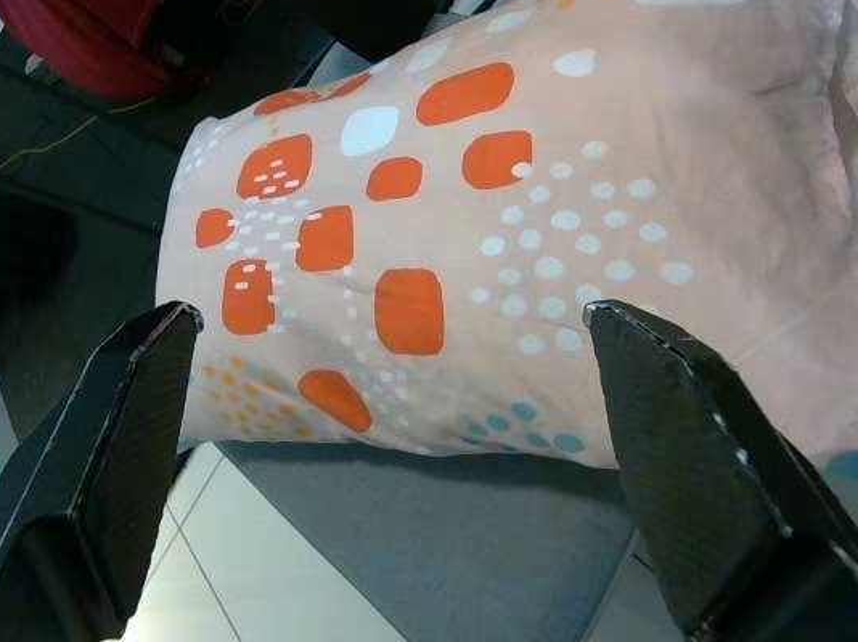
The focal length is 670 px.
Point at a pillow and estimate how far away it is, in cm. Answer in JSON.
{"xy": [473, 241], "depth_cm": 45.7}
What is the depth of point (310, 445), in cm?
69.8
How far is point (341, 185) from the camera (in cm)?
55.4
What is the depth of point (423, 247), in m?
0.480
